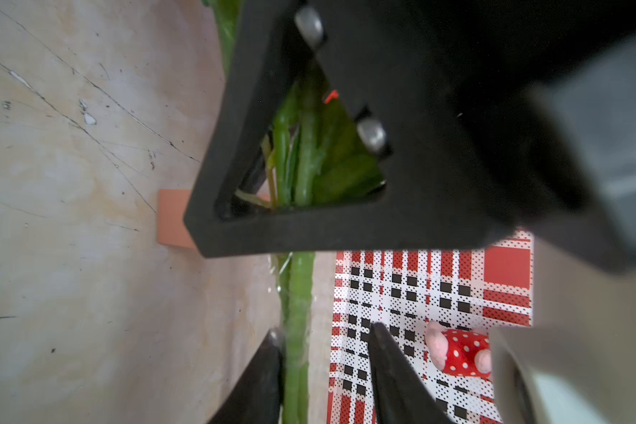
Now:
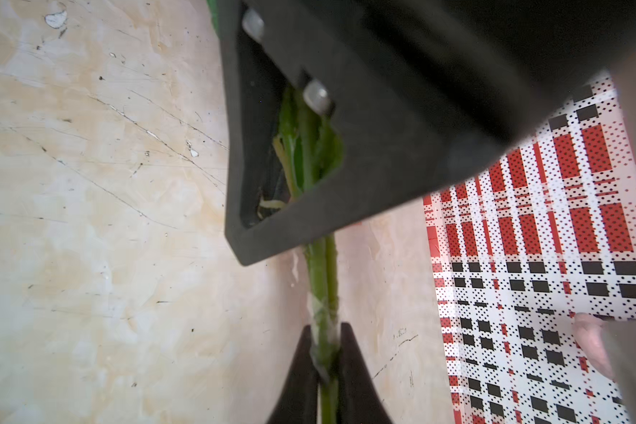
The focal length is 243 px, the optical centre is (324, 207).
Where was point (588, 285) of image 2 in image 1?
[440, 299]
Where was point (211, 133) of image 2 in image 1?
[121, 98]
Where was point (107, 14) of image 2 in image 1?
out of view
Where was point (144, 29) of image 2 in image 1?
out of view
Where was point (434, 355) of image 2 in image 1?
[322, 346]
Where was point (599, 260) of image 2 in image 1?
[451, 282]
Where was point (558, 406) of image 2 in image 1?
hidden
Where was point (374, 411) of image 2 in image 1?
on the gripper
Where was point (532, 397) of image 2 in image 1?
hidden
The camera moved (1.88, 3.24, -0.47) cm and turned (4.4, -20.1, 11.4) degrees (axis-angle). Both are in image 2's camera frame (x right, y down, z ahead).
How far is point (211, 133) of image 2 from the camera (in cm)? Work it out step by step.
Match in image 1: (121, 98)
Lens distortion: small, but non-square pixels can throw off triangulation
Estimated depth ≈ 24.4 cm
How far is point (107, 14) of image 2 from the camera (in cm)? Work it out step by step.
Match in image 1: out of view, so can't triangulate
Estimated depth ≈ 20.1 cm
